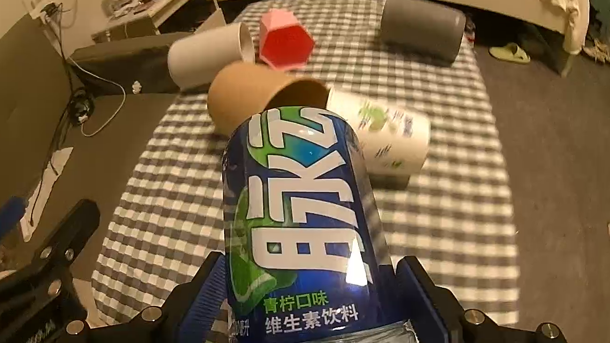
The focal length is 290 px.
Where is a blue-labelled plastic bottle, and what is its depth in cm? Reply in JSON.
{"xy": [320, 332], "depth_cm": 7.7}
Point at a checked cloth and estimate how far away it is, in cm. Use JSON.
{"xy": [452, 219], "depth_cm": 21.5}
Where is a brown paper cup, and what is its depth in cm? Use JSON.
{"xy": [245, 89], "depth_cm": 21.3}
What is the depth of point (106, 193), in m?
0.539
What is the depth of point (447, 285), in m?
0.188
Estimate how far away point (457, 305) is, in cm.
7.4
